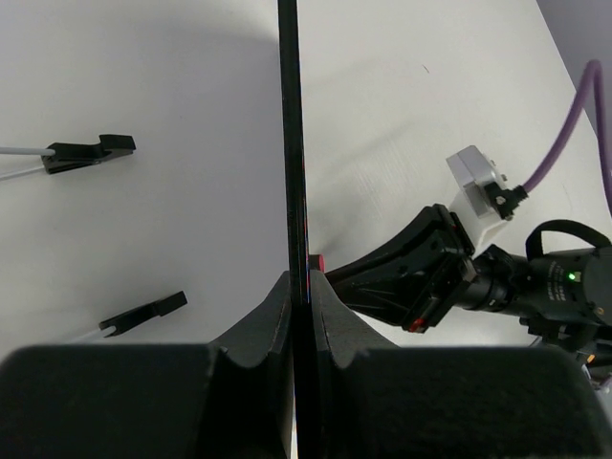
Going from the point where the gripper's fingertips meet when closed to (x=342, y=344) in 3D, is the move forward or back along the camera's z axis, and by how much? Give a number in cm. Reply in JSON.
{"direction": "back", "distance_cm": 7.2}

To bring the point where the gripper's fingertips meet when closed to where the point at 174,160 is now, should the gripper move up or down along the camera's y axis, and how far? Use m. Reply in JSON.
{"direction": "up", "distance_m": 0.090}

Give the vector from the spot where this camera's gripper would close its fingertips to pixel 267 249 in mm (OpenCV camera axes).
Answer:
(-41, -3, 243)

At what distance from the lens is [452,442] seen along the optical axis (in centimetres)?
2.9

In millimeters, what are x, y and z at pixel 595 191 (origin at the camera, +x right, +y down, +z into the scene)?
(496, -75, 640)

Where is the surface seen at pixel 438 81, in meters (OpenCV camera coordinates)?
(0.179, -0.211, 0.513)

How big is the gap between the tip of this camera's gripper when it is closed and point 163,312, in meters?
0.221

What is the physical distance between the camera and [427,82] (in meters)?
0.505

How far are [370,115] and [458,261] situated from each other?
243mm

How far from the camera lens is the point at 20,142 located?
313mm

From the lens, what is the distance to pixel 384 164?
0.460 m

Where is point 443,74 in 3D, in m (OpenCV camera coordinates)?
(0.188, -0.225, 0.519)

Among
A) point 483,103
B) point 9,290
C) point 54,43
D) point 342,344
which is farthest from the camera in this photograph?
point 483,103

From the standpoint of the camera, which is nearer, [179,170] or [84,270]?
[84,270]

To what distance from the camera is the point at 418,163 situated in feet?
1.575

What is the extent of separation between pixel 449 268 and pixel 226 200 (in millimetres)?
220

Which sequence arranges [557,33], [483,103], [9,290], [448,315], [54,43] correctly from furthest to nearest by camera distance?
[557,33] → [483,103] → [448,315] → [54,43] → [9,290]

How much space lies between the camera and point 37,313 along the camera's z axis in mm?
309

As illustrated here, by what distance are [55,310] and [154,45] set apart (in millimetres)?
262

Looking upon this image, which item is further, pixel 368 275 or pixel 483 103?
pixel 483 103

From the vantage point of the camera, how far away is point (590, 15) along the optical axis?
0.622 metres

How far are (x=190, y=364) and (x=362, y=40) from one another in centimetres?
51.4

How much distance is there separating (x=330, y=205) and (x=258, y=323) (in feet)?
1.120

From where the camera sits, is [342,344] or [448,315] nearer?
[342,344]

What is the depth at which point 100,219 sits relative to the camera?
333 mm

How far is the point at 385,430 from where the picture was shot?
3.0 centimetres

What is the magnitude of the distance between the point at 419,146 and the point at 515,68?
0.254 metres
